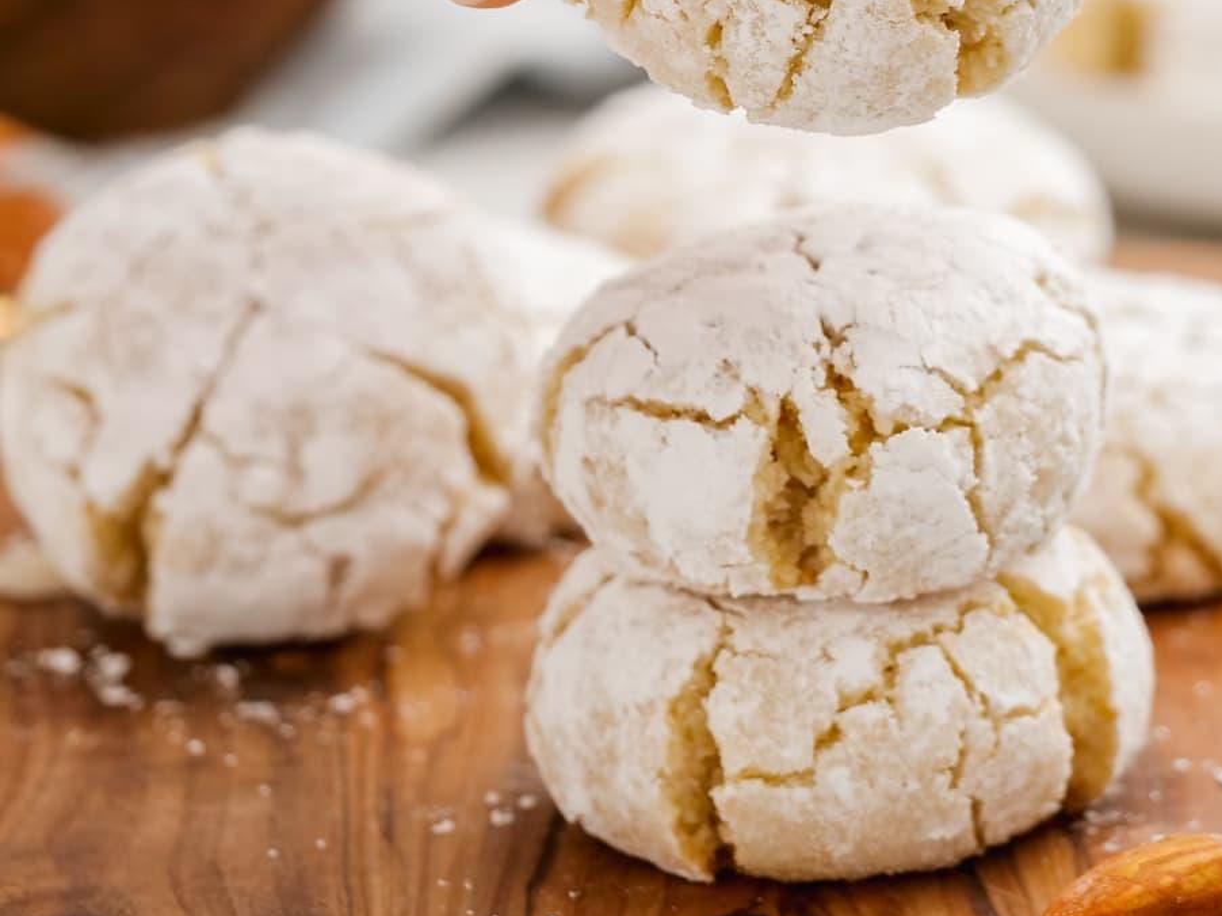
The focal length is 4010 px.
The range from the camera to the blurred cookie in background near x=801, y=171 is 17 in.
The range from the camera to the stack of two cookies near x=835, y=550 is 13 in.
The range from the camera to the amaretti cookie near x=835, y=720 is 13 in.
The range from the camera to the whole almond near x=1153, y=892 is 12 in.
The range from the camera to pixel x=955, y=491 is 13 in.
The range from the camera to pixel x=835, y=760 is 13 in.
